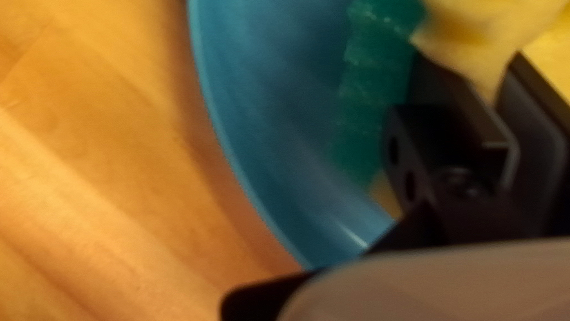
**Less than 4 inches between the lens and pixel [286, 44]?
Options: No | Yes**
No

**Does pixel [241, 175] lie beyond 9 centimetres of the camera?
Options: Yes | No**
Yes

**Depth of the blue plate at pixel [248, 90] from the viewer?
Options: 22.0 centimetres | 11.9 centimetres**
22.0 centimetres

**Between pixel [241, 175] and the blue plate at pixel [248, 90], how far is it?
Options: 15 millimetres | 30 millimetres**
30 millimetres

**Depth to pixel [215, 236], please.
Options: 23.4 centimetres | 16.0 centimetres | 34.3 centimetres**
23.4 centimetres

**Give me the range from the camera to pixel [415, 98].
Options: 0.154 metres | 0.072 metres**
0.154 metres

